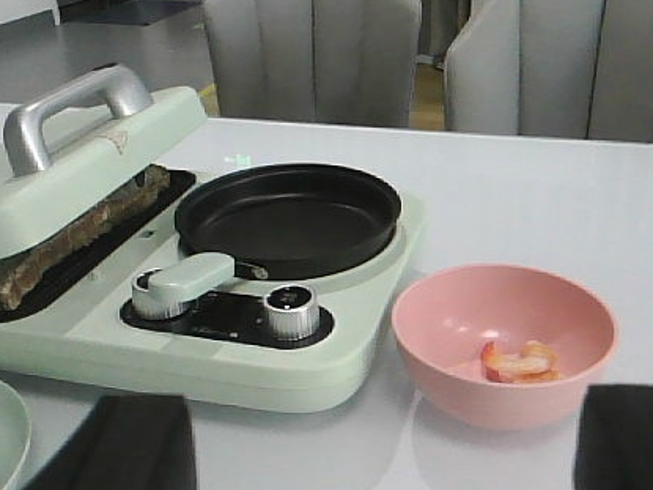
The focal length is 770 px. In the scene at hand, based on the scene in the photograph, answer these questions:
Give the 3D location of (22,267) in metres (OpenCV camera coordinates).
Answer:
(-0.187, 0.013, 0.493)

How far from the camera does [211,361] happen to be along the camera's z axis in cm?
43.7

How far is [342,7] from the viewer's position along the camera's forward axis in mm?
1768

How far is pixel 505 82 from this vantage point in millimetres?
1292

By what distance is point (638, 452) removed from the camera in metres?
0.090

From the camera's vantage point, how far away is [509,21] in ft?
4.198

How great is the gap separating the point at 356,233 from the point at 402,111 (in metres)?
1.236

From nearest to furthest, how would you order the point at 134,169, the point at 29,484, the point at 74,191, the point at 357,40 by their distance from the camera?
1. the point at 29,484
2. the point at 74,191
3. the point at 134,169
4. the point at 357,40

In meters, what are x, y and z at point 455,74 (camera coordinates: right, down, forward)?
(0.213, -0.280, 1.264)

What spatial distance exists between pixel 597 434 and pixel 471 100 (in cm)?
122.4

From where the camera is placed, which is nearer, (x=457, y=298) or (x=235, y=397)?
(x=235, y=397)

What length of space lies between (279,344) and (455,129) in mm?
912

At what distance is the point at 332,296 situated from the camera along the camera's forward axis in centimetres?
48.8

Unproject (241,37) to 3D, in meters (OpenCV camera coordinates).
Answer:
(-0.190, -0.467, 1.754)

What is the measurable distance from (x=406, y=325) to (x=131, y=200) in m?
0.261

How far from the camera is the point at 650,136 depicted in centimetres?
124.4

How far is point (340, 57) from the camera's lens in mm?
1808

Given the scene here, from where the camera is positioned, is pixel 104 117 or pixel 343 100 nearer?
pixel 104 117

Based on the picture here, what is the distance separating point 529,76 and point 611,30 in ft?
0.487

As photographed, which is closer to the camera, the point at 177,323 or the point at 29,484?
the point at 29,484

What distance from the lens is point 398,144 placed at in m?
0.897

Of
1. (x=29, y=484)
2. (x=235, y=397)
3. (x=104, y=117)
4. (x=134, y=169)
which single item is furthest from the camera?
(x=104, y=117)

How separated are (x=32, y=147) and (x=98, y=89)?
8.7cm
